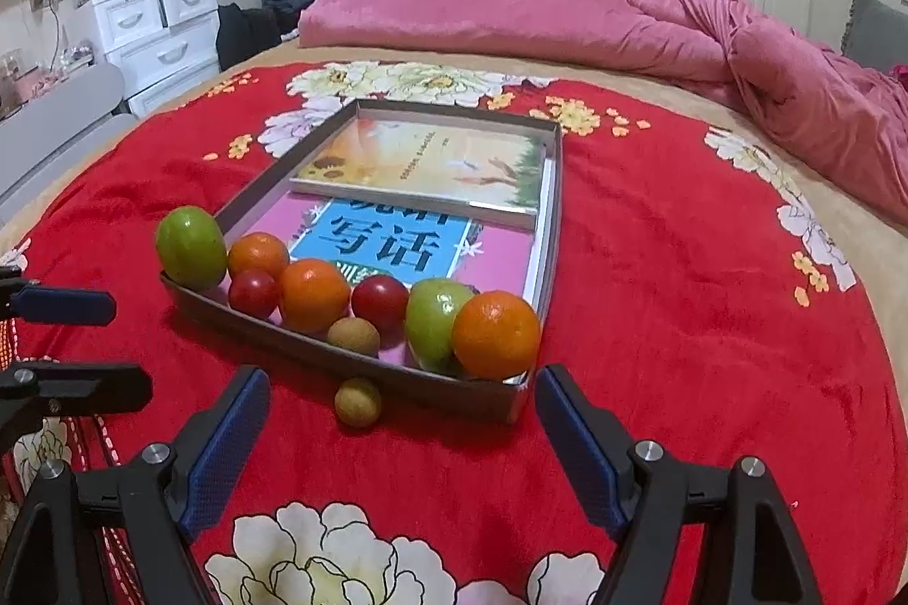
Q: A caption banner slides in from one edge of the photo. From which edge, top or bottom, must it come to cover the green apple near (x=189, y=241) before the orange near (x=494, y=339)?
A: top
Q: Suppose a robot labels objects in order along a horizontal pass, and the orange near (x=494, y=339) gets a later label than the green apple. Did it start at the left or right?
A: left
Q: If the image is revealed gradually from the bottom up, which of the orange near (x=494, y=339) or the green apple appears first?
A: the orange
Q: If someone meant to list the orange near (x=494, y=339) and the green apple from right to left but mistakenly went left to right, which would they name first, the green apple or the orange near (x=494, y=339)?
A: the green apple
